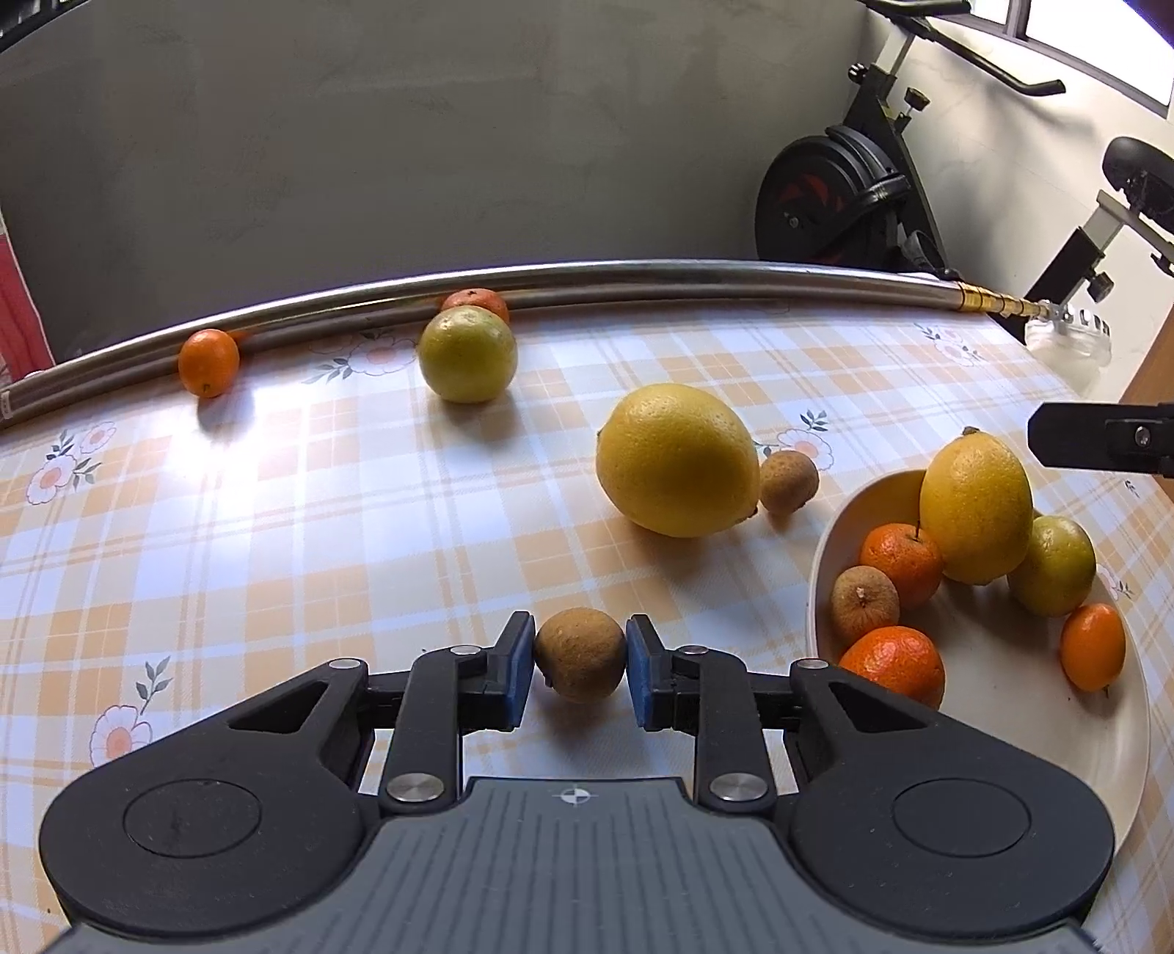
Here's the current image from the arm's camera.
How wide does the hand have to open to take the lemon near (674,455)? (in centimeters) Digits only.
5.8
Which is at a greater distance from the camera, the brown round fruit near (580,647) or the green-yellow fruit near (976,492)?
green-yellow fruit
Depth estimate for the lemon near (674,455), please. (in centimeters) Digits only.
17.9
